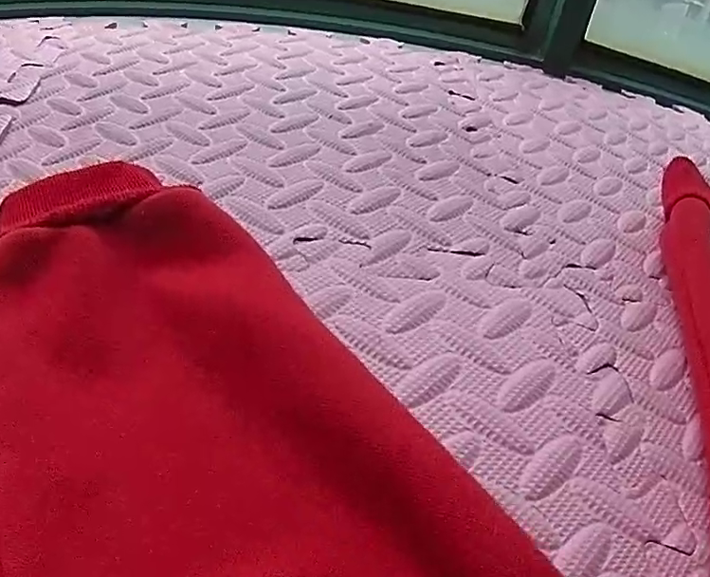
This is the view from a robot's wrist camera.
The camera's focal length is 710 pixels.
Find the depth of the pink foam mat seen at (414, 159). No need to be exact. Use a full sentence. The image puts the pink foam mat seen at (414, 159) at a depth of 382 mm.
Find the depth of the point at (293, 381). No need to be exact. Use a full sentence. The image puts the point at (293, 381) at a depth of 214 mm.
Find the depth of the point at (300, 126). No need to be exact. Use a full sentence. The image puts the point at (300, 126) at a depth of 389 mm.
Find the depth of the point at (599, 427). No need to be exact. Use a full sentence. The image puts the point at (599, 427) at a depth of 246 mm.
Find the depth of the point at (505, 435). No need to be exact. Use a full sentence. The image puts the point at (505, 435) at a depth of 235 mm.
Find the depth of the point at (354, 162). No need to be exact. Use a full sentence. The image puts the point at (354, 162) at a depth of 366 mm.
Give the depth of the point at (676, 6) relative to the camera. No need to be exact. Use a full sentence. From the viewpoint of this photo, the point at (676, 6) is 590 mm away.
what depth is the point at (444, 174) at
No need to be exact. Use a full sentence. In this image, the depth of the point at (444, 174) is roughly 376 mm.
